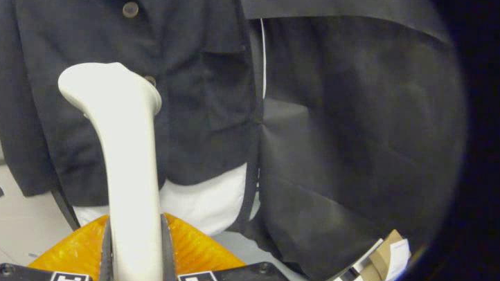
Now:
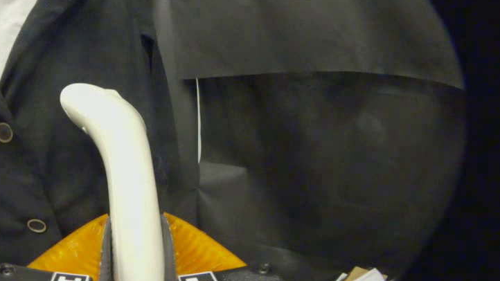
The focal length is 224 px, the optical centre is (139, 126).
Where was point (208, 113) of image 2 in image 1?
[273, 54]
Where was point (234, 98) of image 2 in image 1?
[295, 40]
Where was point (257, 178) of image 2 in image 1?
[316, 117]
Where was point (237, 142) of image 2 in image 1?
[299, 80]
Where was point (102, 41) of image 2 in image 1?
out of view
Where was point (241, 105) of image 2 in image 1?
[302, 46]
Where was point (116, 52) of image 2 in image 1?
out of view
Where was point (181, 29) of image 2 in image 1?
out of view
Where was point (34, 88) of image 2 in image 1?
out of view
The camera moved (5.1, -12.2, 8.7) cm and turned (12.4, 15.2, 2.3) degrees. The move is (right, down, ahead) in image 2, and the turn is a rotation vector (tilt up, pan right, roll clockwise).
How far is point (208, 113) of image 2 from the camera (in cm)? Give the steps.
Match in image 1: (273, 54)
Lens distortion: too large to triangulate
Depth ≈ 85.3 cm
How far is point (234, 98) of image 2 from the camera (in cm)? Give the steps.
Match in image 1: (295, 40)
Lens distortion: too large to triangulate
Depth ≈ 72.5 cm
